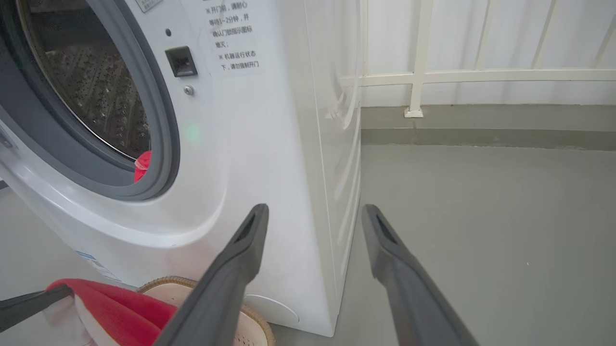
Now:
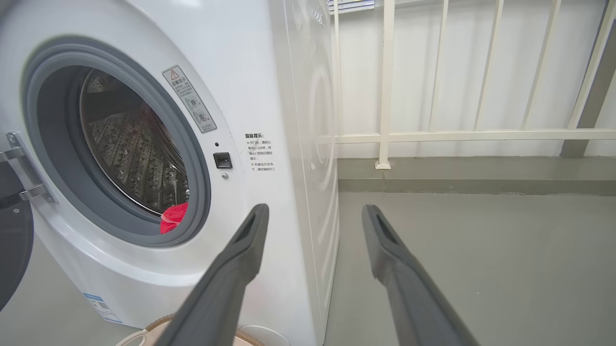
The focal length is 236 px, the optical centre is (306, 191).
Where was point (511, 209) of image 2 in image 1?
[568, 167]
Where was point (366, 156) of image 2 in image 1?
[394, 104]
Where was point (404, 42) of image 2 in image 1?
out of view
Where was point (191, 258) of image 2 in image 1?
[173, 214]
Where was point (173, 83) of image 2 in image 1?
out of view
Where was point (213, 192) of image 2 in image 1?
[179, 121]
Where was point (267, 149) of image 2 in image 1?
[243, 21]
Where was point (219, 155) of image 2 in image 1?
[175, 53]
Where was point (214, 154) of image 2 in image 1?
[168, 52]
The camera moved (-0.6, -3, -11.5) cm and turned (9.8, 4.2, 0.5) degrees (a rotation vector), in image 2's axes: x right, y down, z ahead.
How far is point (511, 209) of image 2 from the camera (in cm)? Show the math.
Match in image 1: (568, 167)
Lens distortion: too large to triangulate
Depth by eye ≈ 91.4 cm
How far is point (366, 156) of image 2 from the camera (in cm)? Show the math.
Match in image 1: (394, 104)
Lens distortion: small
Corrected for the turn = (394, 104) rotated by (-9.8, -4.2, -0.5) degrees = (371, 148)
Shift in y = 148 - 156 = -8 px, too small to triangulate
Depth by eye ≈ 133.2 cm
